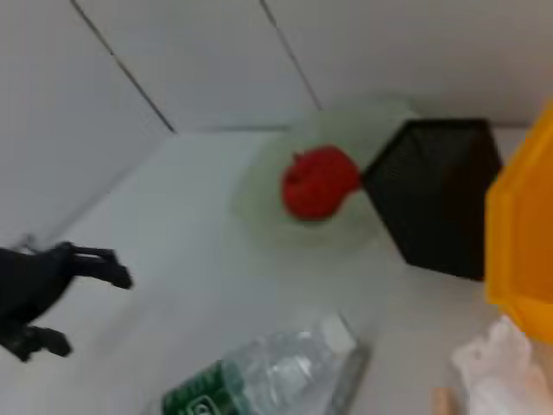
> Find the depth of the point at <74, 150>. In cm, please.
I'd say 90.0 cm.
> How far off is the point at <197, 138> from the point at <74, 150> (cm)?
Best guess: 22.8 cm.
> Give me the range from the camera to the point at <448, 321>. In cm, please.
It's roughly 41.4 cm from the lens.
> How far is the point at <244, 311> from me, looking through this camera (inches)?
21.9 in.
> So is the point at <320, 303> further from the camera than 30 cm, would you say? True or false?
True.
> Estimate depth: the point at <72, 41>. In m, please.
About 0.867 m from the camera.
